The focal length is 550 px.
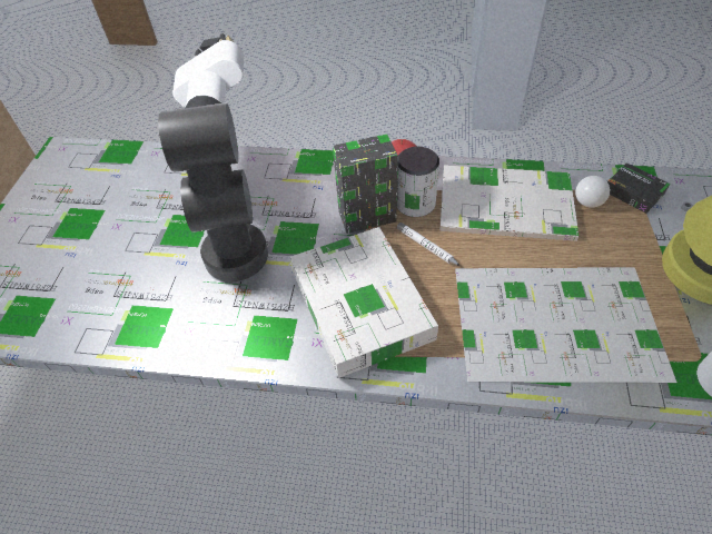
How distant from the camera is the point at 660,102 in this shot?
233.4 cm

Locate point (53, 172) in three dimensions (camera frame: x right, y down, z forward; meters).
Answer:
(-0.620, -0.193, 1.139)

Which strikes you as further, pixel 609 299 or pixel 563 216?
pixel 563 216

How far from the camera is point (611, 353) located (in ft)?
2.72

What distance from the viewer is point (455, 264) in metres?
0.94

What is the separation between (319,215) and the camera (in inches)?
40.64

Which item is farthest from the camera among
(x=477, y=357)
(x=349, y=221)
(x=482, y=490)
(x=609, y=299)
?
(x=482, y=490)

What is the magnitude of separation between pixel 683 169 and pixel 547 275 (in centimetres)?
39.7

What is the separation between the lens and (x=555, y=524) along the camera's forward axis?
133.7 centimetres

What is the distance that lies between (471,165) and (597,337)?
1.393 ft

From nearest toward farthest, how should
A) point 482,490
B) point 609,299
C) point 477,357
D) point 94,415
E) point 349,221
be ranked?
point 477,357 → point 609,299 → point 349,221 → point 482,490 → point 94,415

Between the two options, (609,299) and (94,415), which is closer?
(609,299)

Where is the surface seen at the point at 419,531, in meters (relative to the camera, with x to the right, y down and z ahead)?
(0.155, 0.638, 1.340)

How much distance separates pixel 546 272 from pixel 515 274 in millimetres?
52

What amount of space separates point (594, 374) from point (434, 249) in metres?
0.32

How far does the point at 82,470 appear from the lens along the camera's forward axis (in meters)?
1.47

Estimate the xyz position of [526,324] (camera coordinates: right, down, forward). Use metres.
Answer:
(0.266, 0.089, 0.865)

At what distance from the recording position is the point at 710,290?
0.85 metres

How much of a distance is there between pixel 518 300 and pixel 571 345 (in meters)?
0.10

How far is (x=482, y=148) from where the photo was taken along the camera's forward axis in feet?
7.22

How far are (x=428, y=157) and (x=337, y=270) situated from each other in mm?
256

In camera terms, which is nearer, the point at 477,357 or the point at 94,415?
the point at 477,357

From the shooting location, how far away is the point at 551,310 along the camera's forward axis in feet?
2.88
